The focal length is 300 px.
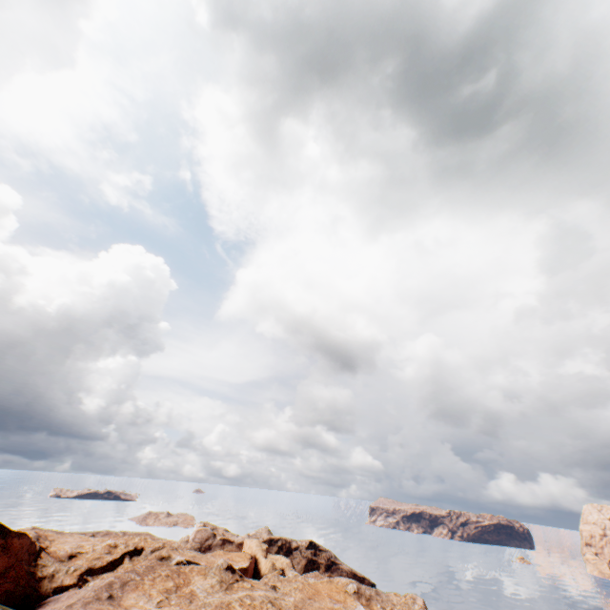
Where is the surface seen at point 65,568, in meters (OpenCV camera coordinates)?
(-38.29, 42.10, 48.72)

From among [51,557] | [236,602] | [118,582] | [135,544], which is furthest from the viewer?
[135,544]

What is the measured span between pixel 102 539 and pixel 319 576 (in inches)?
1866

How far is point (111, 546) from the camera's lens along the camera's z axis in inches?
2325

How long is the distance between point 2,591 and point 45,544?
67.0 feet

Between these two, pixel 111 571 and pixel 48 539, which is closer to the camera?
pixel 111 571

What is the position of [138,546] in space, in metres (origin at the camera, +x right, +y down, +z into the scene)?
(-33.64, 48.87, 61.69)

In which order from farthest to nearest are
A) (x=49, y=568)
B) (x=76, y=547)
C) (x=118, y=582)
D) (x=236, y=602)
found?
(x=76, y=547) → (x=49, y=568) → (x=118, y=582) → (x=236, y=602)

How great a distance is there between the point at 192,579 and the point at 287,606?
17.7 meters

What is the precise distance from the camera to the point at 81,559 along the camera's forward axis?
5416 cm

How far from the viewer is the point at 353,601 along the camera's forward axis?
4466 centimetres

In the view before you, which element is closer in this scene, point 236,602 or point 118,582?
point 236,602

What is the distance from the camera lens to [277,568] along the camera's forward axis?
69938mm

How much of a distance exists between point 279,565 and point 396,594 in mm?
27051

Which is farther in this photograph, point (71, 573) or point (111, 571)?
point (111, 571)

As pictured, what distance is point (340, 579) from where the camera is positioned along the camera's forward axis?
6338cm

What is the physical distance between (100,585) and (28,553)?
14.6m

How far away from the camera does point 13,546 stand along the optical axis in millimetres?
41000

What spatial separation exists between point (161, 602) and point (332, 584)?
25050 millimetres

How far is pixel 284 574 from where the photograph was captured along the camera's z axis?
70.4m

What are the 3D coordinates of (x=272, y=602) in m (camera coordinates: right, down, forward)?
(-4.10, 37.14, 38.03)

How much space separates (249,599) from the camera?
38000 millimetres

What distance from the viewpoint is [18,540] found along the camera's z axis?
4184 centimetres
